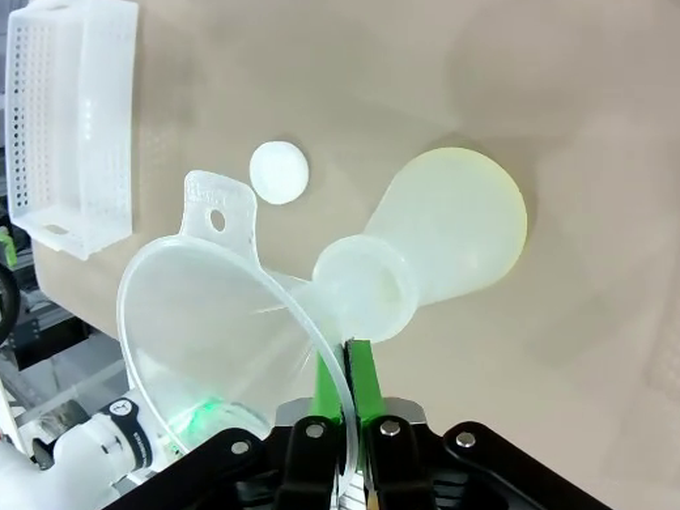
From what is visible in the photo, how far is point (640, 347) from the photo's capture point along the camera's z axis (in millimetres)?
296

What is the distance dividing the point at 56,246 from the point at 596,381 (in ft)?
1.866

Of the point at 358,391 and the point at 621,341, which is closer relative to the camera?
the point at 358,391

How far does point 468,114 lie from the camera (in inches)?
12.40

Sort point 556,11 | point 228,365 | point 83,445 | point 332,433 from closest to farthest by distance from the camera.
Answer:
point 332,433
point 228,365
point 556,11
point 83,445

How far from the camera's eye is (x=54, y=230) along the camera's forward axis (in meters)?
0.512

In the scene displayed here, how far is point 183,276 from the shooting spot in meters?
0.156

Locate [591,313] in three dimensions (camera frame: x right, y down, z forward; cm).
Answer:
(18.3, 4.3, 30.9)

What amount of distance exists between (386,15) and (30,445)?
9.425ft

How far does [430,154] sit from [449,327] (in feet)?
0.447

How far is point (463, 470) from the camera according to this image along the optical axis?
0.093 metres

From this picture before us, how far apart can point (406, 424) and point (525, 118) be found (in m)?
0.261

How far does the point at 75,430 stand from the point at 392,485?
0.728 metres

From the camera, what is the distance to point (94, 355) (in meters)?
2.439

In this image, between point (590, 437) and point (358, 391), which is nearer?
point (358, 391)

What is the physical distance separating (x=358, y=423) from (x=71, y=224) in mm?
563

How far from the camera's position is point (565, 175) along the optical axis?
11.60 inches

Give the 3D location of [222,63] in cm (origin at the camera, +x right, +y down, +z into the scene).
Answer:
(-10.7, -17.5, 39.9)

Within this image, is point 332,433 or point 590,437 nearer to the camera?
point 332,433

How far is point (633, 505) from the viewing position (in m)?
0.319

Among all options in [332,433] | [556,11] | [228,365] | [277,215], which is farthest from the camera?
[277,215]

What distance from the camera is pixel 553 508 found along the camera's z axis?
78 millimetres

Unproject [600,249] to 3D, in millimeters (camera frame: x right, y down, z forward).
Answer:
(182, -3, 295)
